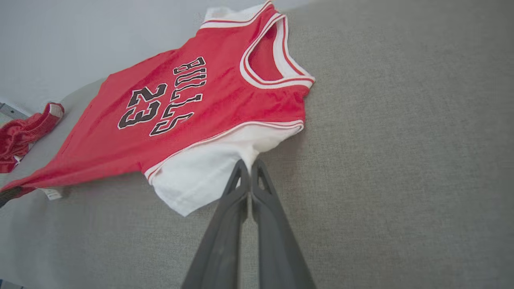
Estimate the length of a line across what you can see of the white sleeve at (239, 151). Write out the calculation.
True size ≈ 12.7 cm
Edges: (159, 197), (284, 127)
Size in the image = √((284 − 159)² + (197 − 127)²) = 143 px
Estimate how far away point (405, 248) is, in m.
0.138
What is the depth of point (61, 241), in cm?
25.8
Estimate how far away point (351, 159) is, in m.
0.173
